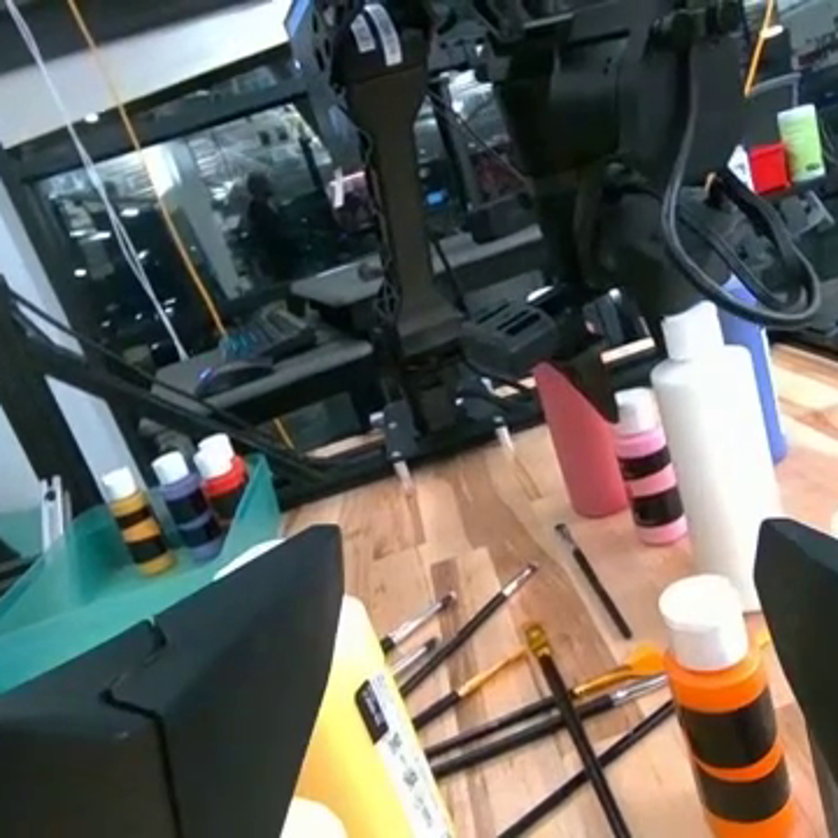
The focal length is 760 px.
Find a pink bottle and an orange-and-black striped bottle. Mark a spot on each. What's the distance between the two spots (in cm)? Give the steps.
Pink bottle: pixel (645, 462), depth ≈ 47.1 cm
Orange-and-black striped bottle: pixel (718, 662), depth ≈ 24.8 cm
Gap in the image plane ≈ 5.8 cm
Depth gap = 47.1 − 24.8 = 22.3 cm
Total distance = √(gap in the image plane² + depth gap²) = √(5.8² + 22.3²) = 23.0 cm
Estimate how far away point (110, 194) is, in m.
3.210
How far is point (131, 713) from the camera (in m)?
0.057
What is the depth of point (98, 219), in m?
3.306
